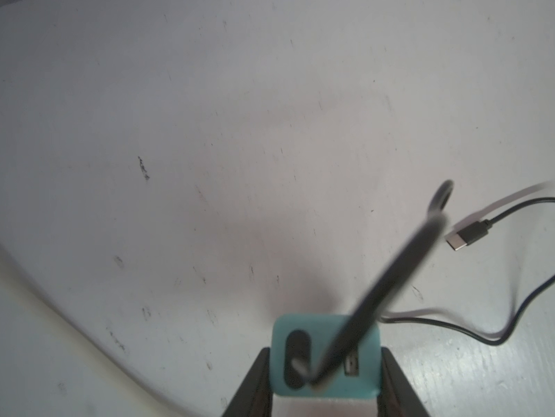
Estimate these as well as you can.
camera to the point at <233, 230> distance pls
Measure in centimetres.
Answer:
14.9 centimetres
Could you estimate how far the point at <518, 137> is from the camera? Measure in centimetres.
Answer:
13.0 centimetres
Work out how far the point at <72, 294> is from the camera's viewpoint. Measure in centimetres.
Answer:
15.9 centimetres
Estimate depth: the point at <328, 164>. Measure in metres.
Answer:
0.144 metres
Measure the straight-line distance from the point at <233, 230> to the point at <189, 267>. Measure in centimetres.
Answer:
3.4 centimetres
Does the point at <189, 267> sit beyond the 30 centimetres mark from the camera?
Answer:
nope
